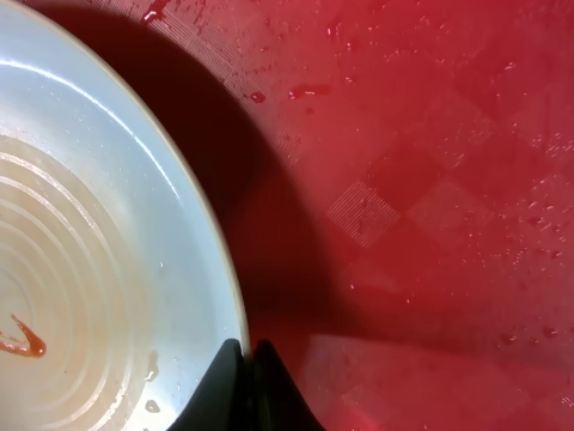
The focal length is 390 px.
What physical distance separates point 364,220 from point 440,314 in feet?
0.09

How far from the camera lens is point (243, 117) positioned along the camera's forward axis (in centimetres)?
9.5

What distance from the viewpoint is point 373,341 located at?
10.2cm

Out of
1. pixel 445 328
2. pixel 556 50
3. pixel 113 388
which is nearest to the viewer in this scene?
pixel 556 50

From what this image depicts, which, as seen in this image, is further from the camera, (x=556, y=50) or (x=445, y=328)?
(x=445, y=328)

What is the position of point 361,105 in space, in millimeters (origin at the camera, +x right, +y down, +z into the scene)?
(16, -24, 87)

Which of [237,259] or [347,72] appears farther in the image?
[237,259]

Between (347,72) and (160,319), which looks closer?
(347,72)

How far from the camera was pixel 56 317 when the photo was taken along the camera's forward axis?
0.12 m

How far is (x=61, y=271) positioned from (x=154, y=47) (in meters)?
0.07

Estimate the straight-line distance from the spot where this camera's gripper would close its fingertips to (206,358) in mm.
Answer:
19

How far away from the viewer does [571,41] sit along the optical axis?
0.242 feet

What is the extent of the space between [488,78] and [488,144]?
0.01m

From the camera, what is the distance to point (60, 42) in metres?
0.09

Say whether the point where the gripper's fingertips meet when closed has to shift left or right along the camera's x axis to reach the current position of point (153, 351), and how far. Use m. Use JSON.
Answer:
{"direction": "left", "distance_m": 0.030}

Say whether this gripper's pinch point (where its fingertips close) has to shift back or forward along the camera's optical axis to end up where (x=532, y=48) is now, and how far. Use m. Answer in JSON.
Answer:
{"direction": "back", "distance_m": 0.019}

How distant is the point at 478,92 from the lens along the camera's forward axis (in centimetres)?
8.0

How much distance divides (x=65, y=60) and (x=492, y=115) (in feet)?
0.32

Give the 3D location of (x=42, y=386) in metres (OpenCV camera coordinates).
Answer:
(-0.089, 0.062, 0.132)

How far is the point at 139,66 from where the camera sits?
99 millimetres

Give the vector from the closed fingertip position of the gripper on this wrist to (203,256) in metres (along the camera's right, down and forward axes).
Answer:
(-0.012, -0.024, 0.006)

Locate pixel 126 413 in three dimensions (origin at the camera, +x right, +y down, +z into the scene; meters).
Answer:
(-0.053, 0.065, 0.123)

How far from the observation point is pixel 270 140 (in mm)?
95

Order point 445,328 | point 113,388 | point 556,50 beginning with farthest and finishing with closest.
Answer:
point 113,388 > point 445,328 > point 556,50

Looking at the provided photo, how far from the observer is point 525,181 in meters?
0.08

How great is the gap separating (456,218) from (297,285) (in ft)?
0.14

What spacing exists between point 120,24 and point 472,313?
11.3 cm
